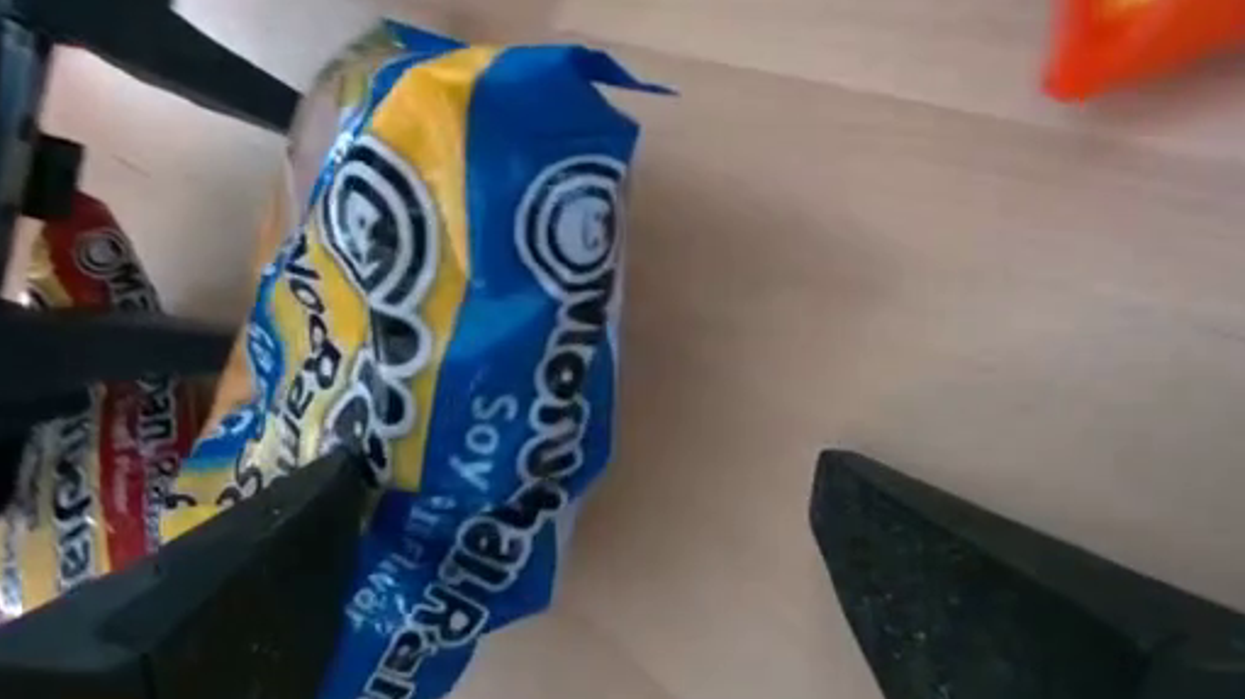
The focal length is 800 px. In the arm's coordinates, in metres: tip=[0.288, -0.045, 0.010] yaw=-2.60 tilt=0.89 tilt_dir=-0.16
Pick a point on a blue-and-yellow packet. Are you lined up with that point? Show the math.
Blue-and-yellow packet: at (439, 288)
Spot straight below the gripper: (607, 486)
Gap right in the picture ≈ -0.008 m
Gap up in the picture ≈ 0.024 m
Picture right, in the arm's axes = (cos(yaw), sin(yaw)) = (cos(-2.60), sin(-2.60)) = (-0.857, -0.516)
Picture up, in the arm's axes = (-sin(yaw), cos(yaw)) = (0.516, -0.857)
Move = gap right × picture right + gap up × picture up = -0.008 × (-0.857, -0.516) + 0.024 × (0.516, -0.857) = (0.019, -0.016) m
Goal = tip + move = (0.288, -0.045) + (0.019, -0.016) = (0.307, -0.061) m
Length of the move = √(0.019² + (-0.016)²) = 0.025 m
Lined up (within 0.02 m)? 0.025 ≥ 0.02, so no
